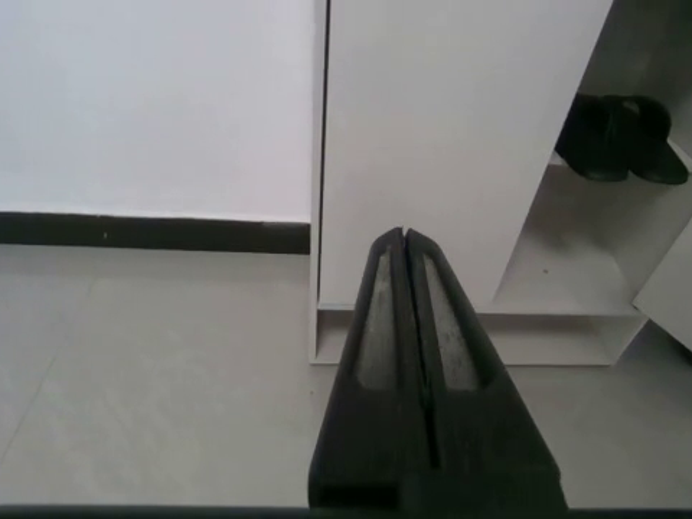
Q: Distance of the point at (437,191) relative to the black slippers at (619,137)?
A: 215 mm.
Q: How far back from the lens is the black slippers at (619,137)?
A: 476 mm.
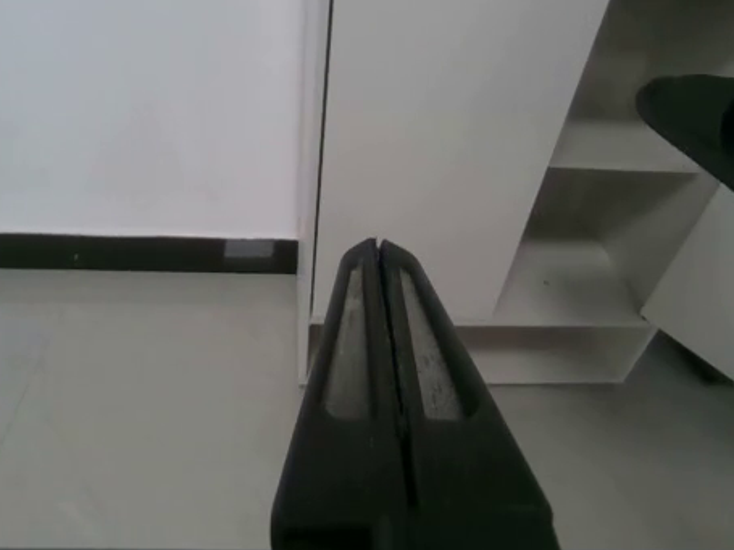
Q: Distance of the point at (394,8) relative to the cabinet at (468,145)?
A: 130 mm.
Q: How far back from the lens is the point at (394,8)?
A: 377 mm.
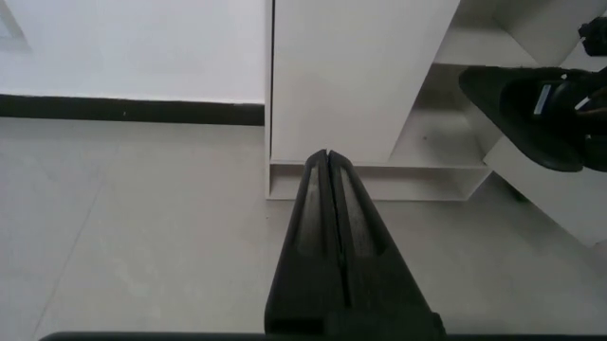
Q: Distance of the slippers at (532,99) relative to the closed door at (351,66)?
A: 201 mm.
Q: How far back from the lens is the point at (598,215)?
A: 433 mm.
